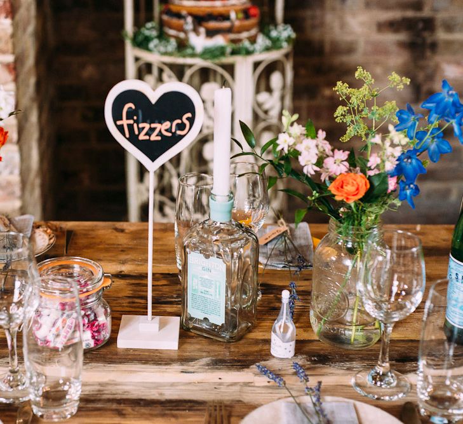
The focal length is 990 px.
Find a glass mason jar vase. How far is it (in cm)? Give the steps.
Position in the image: (342, 289)
Opposite edges: (338, 222), (344, 348)
Size in pixels = sqrt((344 - 338)**2 + (348 - 222)**2) = 126 px
Real size ~ 17.8 cm
Distance = focal length * real size / size in pixels = 990 * 17.8 / 126 = 139.9 cm
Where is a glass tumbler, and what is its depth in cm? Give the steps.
Position in the image: (190, 206)
Opposite edges: (178, 269), (200, 173)
Size in pixels = sqrt((200 - 178)**2 + (269 - 173)**2) = 98 px
Real size ~ 15.1 cm
Distance = focal length * real size / size in pixels = 990 * 15.1 / 98 = 152.5 cm
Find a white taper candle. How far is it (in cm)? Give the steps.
Position in the image: (222, 142)
Opposite edges: (221, 195), (223, 88)
Size in pixels = sqrt((223 - 221)**2 + (195 - 88)**2) = 107 px
Real size ~ 14.5 cm
Distance = focal length * real size / size in pixels = 990 * 14.5 / 107 = 134.2 cm
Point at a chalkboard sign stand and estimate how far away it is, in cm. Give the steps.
Position in the image: (152, 148)
Opposite edges: (148, 85), (148, 348)
Size in pixels = 348 - 85 = 263 px
Real size ~ 36.4 cm
Distance = focal length * real size / size in pixels = 990 * 36.4 / 263 = 137.0 cm
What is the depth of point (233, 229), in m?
1.381
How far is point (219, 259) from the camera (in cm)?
135.9
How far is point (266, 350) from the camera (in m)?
1.380
